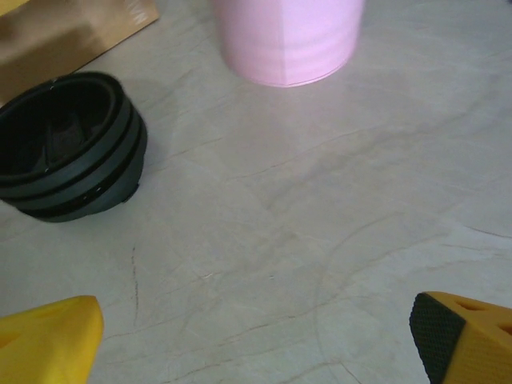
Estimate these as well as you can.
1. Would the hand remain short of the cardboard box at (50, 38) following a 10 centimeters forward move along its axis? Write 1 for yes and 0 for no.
1
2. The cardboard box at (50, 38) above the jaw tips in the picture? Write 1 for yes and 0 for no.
1
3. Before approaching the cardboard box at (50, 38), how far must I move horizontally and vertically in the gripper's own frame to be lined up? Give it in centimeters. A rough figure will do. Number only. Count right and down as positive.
-15, -7
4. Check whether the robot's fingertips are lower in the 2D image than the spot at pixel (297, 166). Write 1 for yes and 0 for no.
1
